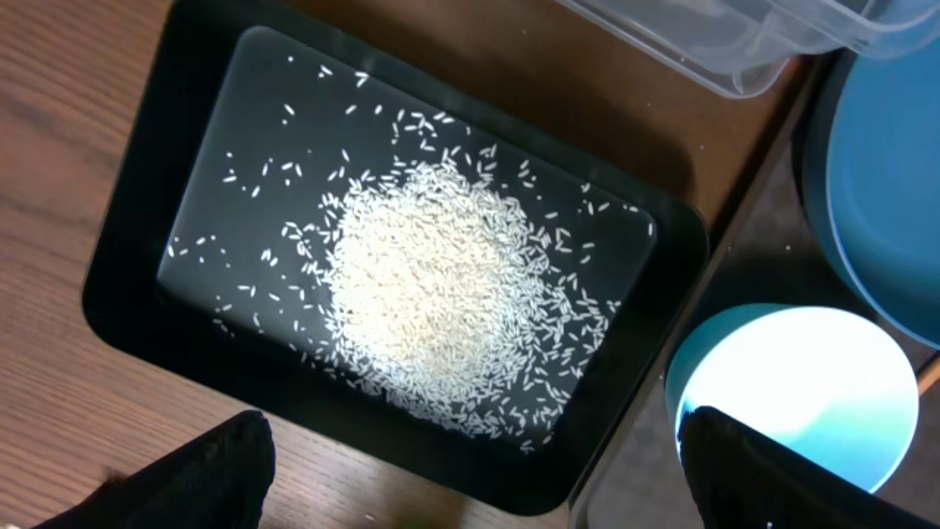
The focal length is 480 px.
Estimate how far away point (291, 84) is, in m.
0.247
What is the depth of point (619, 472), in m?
0.294
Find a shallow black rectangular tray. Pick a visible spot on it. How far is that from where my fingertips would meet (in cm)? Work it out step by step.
Where the fingertips would meet: at (469, 434), depth ~ 9.5 cm
Shallow black rectangular tray: at (154, 328), depth ~ 26.0 cm
Ahead = object depth - fingertip depth = 26.0 - 9.5 = 16.5 cm
Right of the fingertips ~ -17.5 cm
Down from the fingertips ~ 0.1 cm
Total distance = sqrt(ahead**2 + right**2 + down**2) = sqrt(16.5**2 + (-17.5)**2 + 0.1**2) = 24.1 cm
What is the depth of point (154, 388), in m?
0.287
